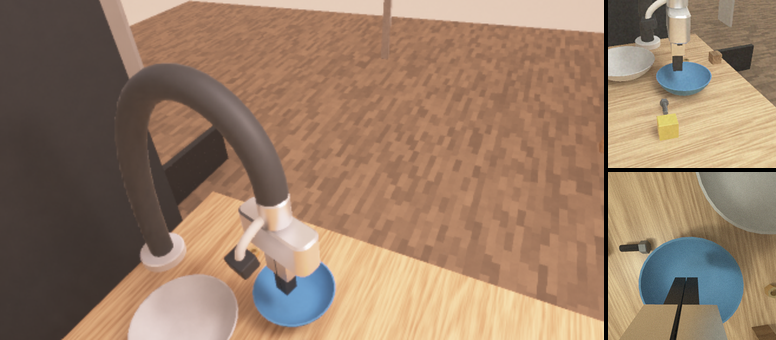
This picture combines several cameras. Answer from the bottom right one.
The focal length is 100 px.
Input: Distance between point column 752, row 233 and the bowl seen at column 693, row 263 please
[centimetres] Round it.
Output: roughly 11cm
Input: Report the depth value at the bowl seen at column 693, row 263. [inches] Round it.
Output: roughly 7in
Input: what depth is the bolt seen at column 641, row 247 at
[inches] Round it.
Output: roughly 6in
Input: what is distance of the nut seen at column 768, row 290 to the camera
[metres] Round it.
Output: roughly 0.17m
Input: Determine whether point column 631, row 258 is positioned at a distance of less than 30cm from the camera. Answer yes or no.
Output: yes
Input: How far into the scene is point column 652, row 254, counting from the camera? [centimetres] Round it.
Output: roughly 13cm
